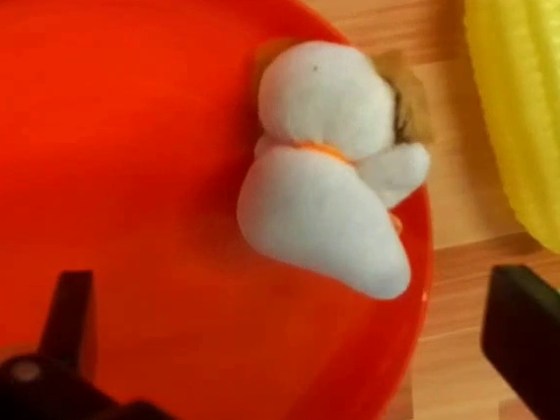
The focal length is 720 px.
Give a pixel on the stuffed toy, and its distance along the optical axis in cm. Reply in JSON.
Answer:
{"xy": [311, 198], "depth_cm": 19.5}

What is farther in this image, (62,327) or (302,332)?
(302,332)

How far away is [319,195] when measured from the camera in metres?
0.20

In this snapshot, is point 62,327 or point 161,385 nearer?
point 62,327

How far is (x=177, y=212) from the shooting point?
0.22 metres

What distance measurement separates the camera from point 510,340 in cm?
15.4

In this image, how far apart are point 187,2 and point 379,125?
0.06 m

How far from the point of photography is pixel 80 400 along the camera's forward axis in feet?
0.33

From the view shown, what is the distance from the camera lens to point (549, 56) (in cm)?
20.0

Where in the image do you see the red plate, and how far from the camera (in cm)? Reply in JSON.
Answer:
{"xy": [14, 166], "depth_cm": 20.3}

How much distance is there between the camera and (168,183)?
0.22 metres

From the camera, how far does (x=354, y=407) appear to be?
246mm

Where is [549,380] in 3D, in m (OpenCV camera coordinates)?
(0.048, 0.031, 0.139)

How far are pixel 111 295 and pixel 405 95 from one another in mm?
106

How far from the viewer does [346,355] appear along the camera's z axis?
247 mm

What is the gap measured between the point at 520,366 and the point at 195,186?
0.11m

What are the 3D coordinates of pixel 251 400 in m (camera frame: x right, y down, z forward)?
(-0.010, 0.064, 0.244)

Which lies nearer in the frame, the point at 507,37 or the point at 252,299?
the point at 507,37

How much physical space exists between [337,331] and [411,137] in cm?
7.1
